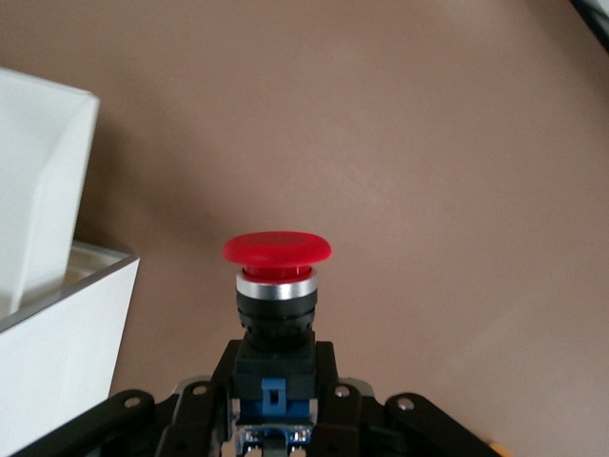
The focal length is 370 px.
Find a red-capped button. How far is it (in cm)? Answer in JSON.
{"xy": [271, 256], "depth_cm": 12.1}
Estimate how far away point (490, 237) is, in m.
0.484
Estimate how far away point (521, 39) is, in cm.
44.9
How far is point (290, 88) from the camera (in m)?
0.447
